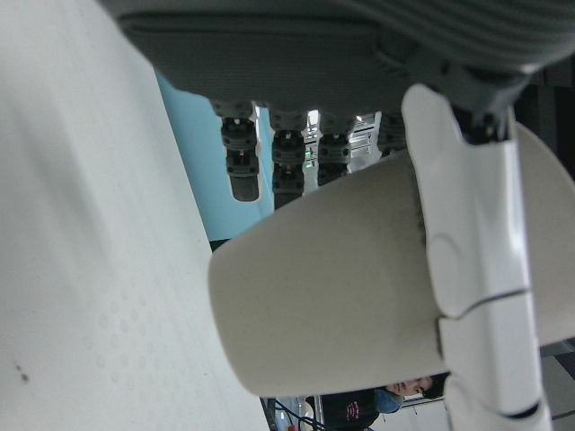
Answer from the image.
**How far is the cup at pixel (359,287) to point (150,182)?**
About 12.3 in.

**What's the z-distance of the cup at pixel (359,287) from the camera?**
About 4.1 in.

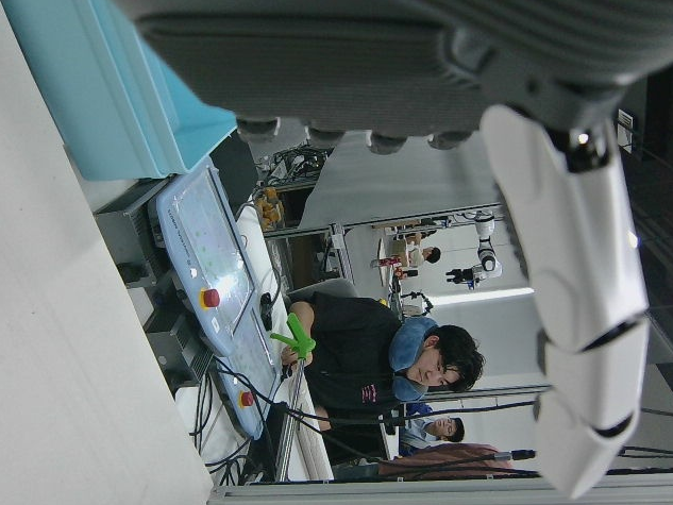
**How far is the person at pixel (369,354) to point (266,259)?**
About 26.7 in.

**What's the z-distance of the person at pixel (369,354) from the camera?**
About 70.9 in.

